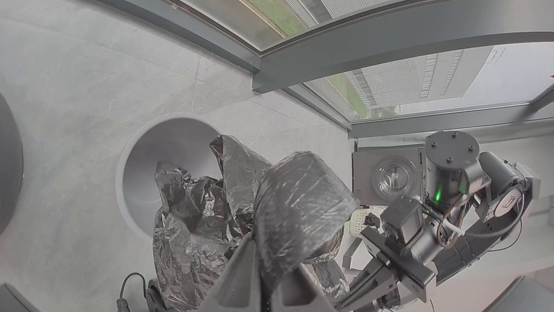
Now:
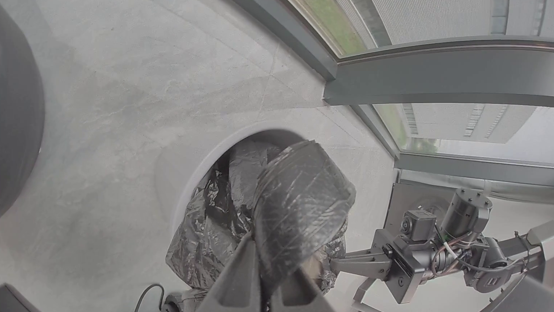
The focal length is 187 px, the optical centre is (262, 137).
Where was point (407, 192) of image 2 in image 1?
[367, 158]
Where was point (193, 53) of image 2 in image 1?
[126, 75]
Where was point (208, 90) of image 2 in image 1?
[144, 102]
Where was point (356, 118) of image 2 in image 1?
[293, 100]
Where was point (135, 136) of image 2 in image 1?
[93, 150]
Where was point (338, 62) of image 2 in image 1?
[260, 54]
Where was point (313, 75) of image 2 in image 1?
[239, 71]
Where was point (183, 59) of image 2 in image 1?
[119, 82]
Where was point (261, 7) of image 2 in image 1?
[177, 24]
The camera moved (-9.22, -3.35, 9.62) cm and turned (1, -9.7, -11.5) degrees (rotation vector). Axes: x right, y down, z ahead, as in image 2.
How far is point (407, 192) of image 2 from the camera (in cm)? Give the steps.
Match in image 1: (367, 158)
Lens distortion: too large to triangulate
Estimated depth ~ 149.7 cm
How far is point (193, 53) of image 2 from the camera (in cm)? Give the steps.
Match in image 1: (126, 75)
Lens distortion: too large to triangulate
Estimated depth ~ 35.0 cm
